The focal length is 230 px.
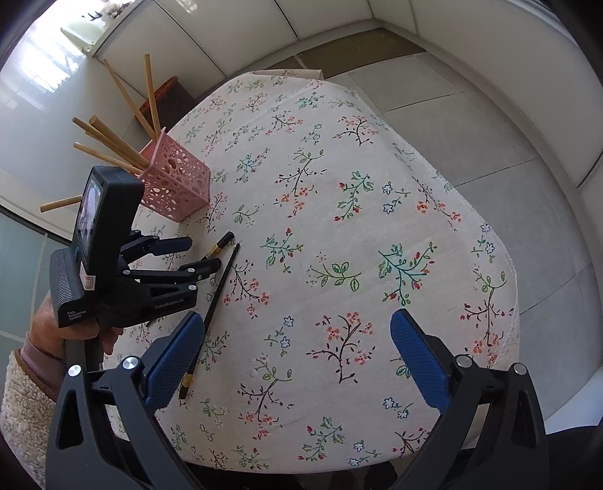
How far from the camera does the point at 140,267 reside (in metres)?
0.323

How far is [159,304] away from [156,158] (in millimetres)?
162

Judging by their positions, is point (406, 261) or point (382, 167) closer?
point (406, 261)

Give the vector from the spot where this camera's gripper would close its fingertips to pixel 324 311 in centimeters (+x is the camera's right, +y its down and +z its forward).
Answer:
(2.0, 1.3, 5.1)

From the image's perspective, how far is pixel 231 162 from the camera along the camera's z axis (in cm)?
29.5

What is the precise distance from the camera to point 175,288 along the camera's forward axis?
6.68 inches

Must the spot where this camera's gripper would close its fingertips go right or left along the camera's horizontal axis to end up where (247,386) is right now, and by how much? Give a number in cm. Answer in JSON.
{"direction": "left", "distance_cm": 4.8}

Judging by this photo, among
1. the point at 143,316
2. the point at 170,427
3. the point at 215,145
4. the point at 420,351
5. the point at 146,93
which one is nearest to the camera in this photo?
the point at 420,351

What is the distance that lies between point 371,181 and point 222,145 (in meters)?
0.243

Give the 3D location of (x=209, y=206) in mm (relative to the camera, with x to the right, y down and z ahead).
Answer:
(-115, -56, 285)

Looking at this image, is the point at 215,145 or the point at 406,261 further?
the point at 215,145

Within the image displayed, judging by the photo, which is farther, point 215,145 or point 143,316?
point 215,145

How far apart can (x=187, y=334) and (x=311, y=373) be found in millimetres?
116

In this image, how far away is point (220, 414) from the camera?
0.604 feet

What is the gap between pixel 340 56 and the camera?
2.353ft

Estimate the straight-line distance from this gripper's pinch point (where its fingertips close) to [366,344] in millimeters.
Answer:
67

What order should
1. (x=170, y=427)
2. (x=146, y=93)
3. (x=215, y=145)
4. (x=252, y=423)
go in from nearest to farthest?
(x=252, y=423) → (x=170, y=427) → (x=215, y=145) → (x=146, y=93)

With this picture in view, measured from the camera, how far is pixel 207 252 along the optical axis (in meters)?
0.258

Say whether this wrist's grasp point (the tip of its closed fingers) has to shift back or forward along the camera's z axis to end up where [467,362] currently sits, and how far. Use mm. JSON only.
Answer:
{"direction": "back", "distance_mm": 68}

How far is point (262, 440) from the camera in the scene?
160 millimetres

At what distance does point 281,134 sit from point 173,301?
9.10 inches

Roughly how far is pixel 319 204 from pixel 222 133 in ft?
0.809

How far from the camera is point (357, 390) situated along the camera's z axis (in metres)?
0.147

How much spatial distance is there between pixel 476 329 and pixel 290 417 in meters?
0.163

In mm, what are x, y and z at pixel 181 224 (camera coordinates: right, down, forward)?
(-167, -35, 303)

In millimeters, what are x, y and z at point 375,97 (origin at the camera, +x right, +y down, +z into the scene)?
(233, -459, 565)

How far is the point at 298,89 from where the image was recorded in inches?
11.78
